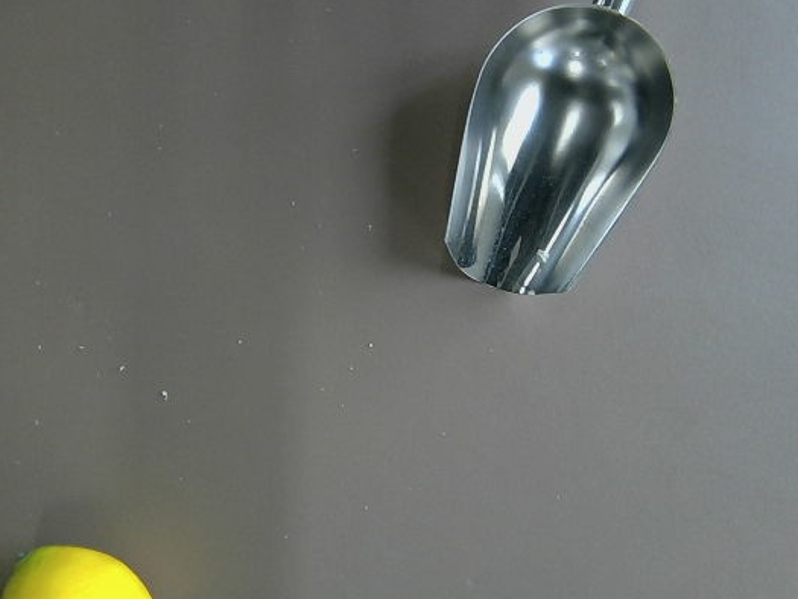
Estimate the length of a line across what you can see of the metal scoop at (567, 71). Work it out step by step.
True span ≈ 9.0 cm
Edges: (491, 51), (671, 100)
Span in pixels = √((671 - 491)² + (100 - 51)²) = 187 px
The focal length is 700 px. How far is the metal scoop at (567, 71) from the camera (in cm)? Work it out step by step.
Depth = focal length · true span / span in pixels = 700 · 9.0 / 187 = 33.7 cm
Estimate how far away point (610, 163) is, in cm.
35.7
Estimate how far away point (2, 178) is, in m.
0.38
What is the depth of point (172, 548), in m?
0.38
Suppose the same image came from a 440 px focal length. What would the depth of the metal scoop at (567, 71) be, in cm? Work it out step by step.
Depth = focal length · true span / span in pixels = 440 · 9.0 / 187 = 21.2 cm
